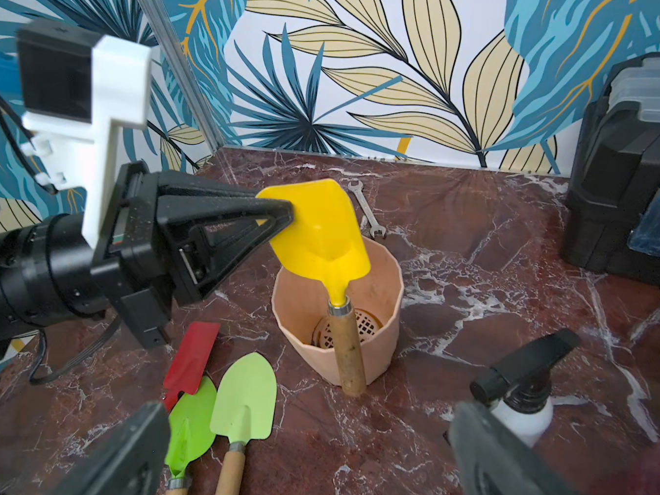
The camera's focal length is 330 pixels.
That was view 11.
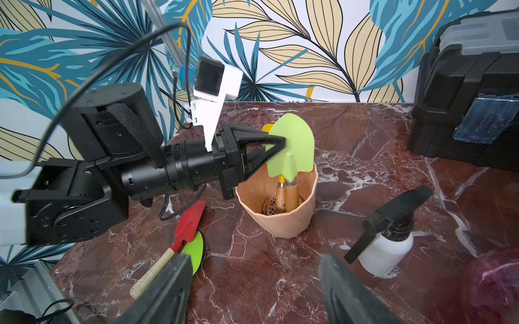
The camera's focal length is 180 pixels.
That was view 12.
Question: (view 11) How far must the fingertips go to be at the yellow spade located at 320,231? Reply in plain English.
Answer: Around 142 millimeters, I'd say.

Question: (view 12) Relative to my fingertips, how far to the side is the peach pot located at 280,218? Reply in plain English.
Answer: About 35 millimeters to the right, I think.

